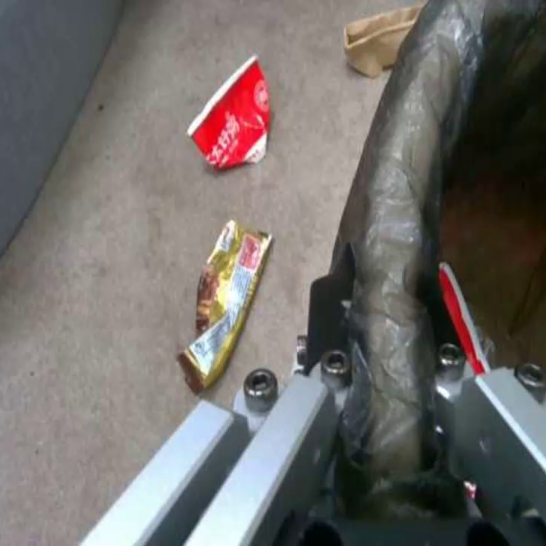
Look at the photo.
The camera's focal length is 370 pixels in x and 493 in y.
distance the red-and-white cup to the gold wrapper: 10.0 in.
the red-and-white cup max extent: 5.9 in.
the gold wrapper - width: 2.5 in.
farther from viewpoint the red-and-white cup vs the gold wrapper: The red-and-white cup.
